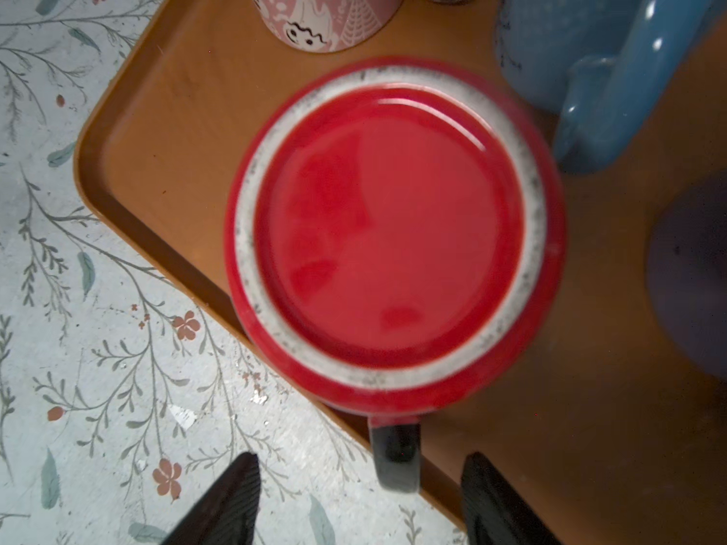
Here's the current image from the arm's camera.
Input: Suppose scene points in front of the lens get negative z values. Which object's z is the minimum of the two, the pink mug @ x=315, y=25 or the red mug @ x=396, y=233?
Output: the pink mug
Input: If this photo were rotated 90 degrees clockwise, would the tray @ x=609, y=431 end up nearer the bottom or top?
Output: bottom
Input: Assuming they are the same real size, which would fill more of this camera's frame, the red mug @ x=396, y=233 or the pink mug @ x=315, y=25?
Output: the red mug
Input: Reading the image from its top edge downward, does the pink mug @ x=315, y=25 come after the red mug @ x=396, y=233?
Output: no
